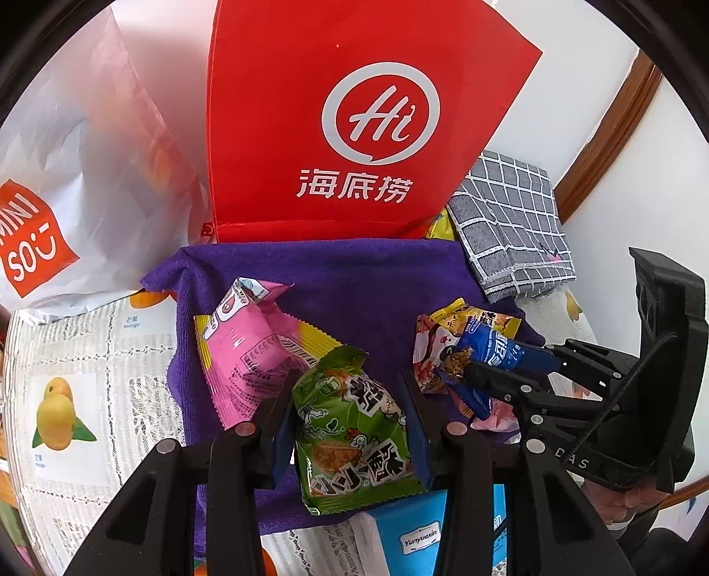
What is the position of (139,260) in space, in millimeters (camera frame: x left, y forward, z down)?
(161, 161, -37)

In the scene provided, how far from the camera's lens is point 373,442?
0.10m

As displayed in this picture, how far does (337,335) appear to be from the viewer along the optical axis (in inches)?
8.97

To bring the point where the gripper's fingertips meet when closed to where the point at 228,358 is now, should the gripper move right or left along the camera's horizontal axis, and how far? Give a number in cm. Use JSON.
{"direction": "left", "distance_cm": 6.4}

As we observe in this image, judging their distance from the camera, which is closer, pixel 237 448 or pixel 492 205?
pixel 237 448

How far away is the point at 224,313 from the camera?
0.14 m

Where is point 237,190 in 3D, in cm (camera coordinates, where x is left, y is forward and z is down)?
(8.1, 17.2, -8.5)

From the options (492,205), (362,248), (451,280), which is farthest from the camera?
(492,205)

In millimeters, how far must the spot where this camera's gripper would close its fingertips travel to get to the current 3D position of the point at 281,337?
45

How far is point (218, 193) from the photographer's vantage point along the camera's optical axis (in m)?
0.17

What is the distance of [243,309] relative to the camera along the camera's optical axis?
144mm

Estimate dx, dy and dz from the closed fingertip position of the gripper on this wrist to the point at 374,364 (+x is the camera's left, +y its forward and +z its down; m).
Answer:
(-0.021, 0.092, 0.012)

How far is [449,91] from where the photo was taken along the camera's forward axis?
134mm

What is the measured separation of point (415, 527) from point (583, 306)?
0.67 meters

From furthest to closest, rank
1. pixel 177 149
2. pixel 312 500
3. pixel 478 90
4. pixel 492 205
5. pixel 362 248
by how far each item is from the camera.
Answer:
pixel 492 205 → pixel 362 248 → pixel 177 149 → pixel 478 90 → pixel 312 500

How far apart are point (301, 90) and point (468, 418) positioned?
272 millimetres

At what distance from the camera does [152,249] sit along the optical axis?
0.17 metres

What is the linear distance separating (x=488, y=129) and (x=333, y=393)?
23.3 cm

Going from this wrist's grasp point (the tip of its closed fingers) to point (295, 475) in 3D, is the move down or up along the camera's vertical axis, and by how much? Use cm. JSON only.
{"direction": "down", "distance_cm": 7.8}

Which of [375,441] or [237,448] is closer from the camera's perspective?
[237,448]

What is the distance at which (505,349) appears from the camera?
171 millimetres

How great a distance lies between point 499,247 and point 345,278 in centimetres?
17.5

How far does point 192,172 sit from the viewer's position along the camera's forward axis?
0.19 meters

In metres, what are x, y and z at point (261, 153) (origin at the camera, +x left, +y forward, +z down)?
(0.058, 0.151, -0.101)

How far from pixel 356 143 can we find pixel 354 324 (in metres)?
0.15

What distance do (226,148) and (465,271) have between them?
26.4cm

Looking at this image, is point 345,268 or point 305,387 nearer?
point 305,387
